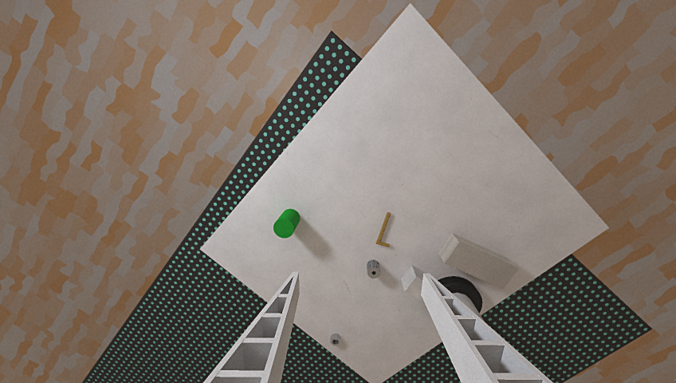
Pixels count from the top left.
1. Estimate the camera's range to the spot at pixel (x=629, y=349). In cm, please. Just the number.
125.2
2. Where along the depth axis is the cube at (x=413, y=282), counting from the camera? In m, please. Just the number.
0.397
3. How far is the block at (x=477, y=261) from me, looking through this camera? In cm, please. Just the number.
37.9
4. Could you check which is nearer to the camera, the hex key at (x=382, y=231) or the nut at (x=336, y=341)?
hex key
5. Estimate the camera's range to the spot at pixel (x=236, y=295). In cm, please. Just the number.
47.3
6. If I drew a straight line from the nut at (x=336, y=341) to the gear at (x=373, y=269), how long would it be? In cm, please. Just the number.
18.8
